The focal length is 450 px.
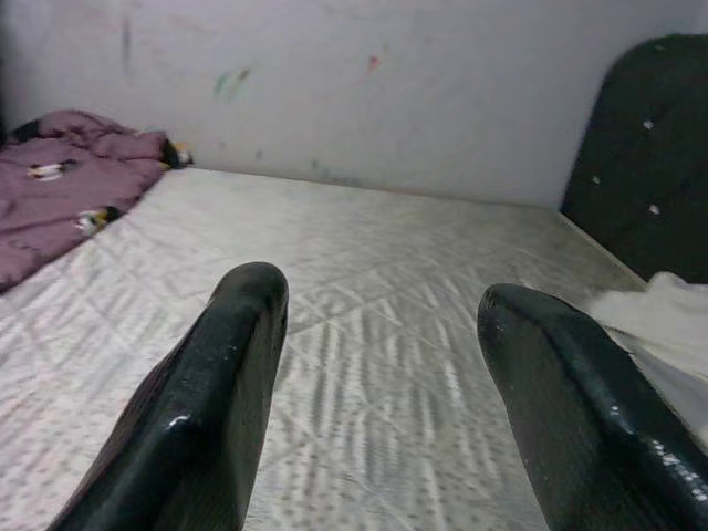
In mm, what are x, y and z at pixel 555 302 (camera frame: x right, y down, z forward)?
(38, 7, 84)

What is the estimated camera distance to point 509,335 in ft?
0.296

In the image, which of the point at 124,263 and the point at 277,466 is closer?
the point at 277,466

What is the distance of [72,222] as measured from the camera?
941 millimetres

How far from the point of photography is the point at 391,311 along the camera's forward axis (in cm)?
83.0

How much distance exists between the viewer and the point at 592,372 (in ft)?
0.210

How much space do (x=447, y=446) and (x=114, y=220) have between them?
0.874 meters

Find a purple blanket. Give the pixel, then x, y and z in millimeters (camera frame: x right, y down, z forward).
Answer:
(61, 204), at (-653, -134, 1002)

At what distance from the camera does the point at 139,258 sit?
2.928ft

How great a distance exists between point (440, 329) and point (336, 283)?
0.737 feet

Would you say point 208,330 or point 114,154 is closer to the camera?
point 208,330

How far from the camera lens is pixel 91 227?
96.0cm

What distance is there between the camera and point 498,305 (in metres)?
0.095

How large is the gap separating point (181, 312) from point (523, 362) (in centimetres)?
74.3

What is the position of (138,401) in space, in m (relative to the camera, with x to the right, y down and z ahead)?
(-0.030, 0.019, 0.062)

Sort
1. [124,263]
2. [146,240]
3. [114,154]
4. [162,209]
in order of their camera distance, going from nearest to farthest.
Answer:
[124,263]
[146,240]
[162,209]
[114,154]

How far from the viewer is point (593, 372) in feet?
0.210

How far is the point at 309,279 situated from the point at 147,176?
64.5 centimetres
